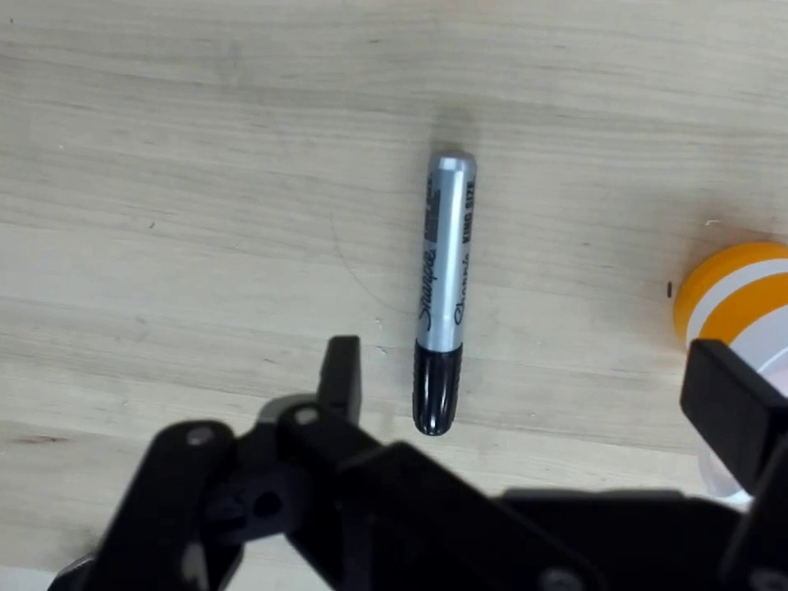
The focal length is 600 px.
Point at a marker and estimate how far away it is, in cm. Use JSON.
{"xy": [448, 271], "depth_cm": 26.5}
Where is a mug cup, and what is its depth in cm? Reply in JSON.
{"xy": [769, 299], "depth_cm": 22.6}
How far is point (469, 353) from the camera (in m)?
0.31
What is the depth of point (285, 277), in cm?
29.9
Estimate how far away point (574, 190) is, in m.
0.27
